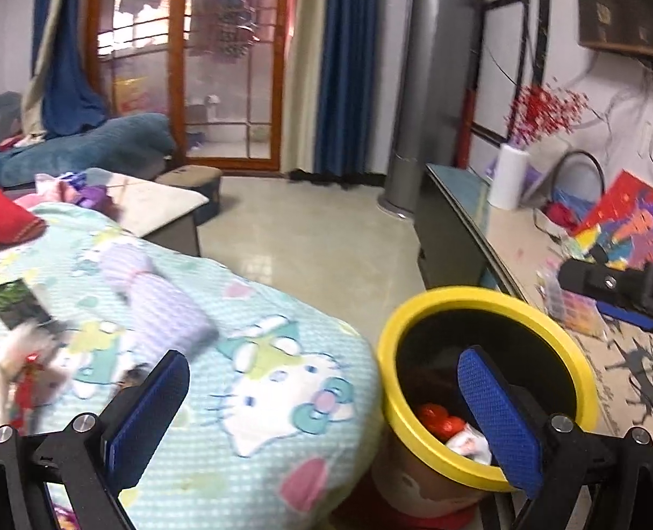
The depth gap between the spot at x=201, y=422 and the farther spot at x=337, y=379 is 4 cm.
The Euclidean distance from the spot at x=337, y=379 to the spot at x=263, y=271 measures 111 cm.
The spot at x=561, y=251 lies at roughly 71 cm from the camera.
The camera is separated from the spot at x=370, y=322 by 110 cm.
